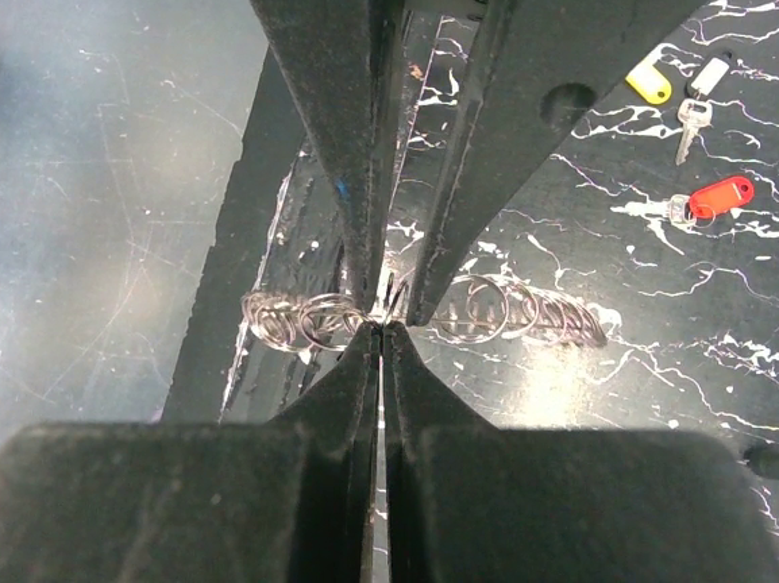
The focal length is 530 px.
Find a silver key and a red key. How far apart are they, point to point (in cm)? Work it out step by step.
Silver key: pixel (694, 114), depth ≈ 41.6 cm
Red key: pixel (716, 199), depth ≈ 40.5 cm
Offset across the image ≈ 7.0 cm
Depth offset = 41.6 - 40.5 = 1.1 cm
Total distance = √(offset across the image² + depth offset²) = √(7.0² + 1.1²) = 7.1 cm
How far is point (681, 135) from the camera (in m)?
0.417
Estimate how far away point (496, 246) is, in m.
0.435
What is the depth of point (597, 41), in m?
0.068
